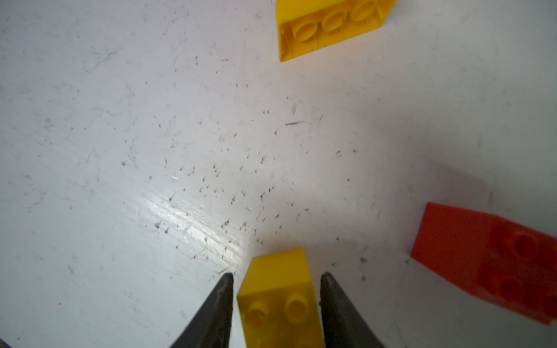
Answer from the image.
- Where is the red lego brick at (496, 257) relative to my fingertips, in my own frame? A rough figure will do.
- Right 87 millimetres, up 24 millimetres, back 6 millimetres.
- the depth at the yellow brick at (277, 306)? A rough figure will do.
- Around 76 millimetres.
